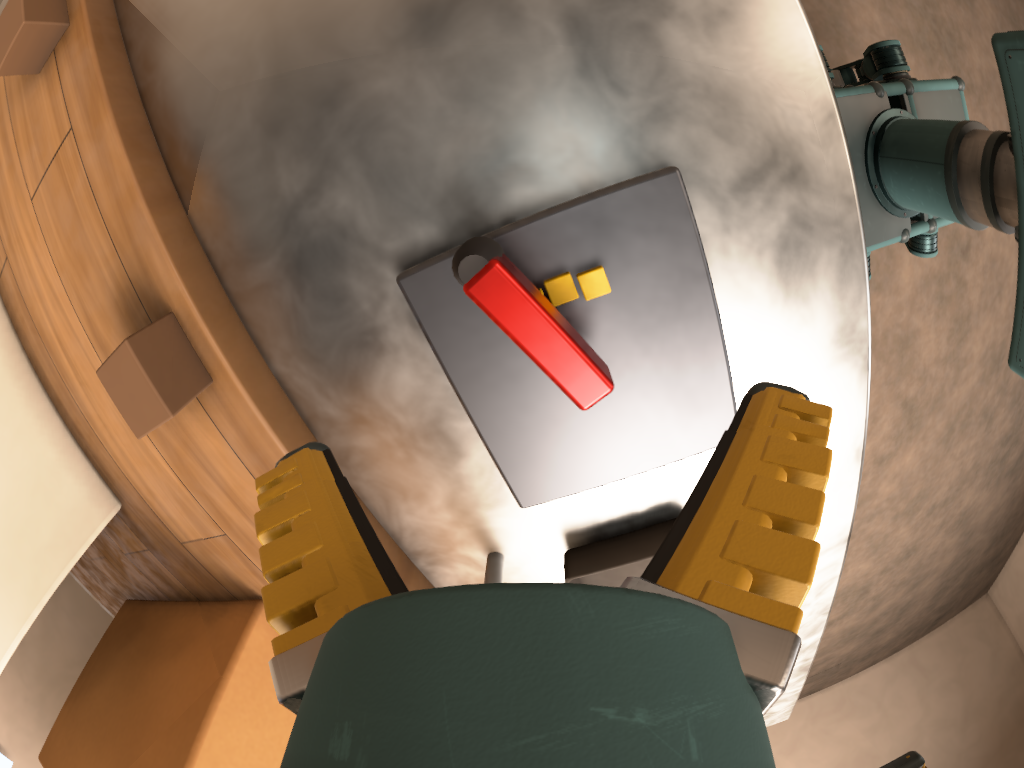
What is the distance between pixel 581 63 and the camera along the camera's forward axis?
7.64 inches

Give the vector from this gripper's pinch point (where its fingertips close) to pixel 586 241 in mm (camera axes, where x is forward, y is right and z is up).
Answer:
(116, 35, 102)

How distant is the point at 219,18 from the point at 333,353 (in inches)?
10.51

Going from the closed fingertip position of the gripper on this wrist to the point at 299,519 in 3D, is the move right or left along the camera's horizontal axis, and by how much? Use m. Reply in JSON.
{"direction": "left", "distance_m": 0.053}

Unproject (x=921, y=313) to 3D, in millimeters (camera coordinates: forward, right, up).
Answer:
(1048, 1476, 254)

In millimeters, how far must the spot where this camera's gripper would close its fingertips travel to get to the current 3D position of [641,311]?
165

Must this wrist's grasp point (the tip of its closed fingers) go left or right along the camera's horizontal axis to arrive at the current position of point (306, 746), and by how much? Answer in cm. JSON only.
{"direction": "left", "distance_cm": 2.8}

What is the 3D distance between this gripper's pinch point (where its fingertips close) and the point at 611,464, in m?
0.203

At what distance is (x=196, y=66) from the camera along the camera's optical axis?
18.6 cm

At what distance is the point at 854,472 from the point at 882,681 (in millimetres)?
4743

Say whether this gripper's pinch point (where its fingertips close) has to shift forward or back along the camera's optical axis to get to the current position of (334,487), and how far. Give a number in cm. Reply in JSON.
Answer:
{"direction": "back", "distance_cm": 2.0}

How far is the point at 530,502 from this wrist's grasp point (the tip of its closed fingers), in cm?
22.1

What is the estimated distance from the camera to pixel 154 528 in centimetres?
35.9

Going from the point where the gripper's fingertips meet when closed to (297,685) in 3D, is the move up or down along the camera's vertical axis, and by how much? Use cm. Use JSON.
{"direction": "down", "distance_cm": 2.2}

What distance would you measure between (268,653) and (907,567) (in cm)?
321.9

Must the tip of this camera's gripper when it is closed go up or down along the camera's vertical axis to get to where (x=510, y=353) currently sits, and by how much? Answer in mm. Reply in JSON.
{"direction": "up", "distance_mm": 40}

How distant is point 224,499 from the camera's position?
31.6 cm

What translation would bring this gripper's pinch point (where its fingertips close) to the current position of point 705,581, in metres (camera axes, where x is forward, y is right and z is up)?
(-0.061, 0.022, -0.008)

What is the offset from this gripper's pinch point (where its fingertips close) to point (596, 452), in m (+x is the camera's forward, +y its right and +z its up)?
(0.184, 0.053, -0.027)

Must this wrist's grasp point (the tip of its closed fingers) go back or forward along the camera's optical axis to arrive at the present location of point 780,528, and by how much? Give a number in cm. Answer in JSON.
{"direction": "back", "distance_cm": 5.4}
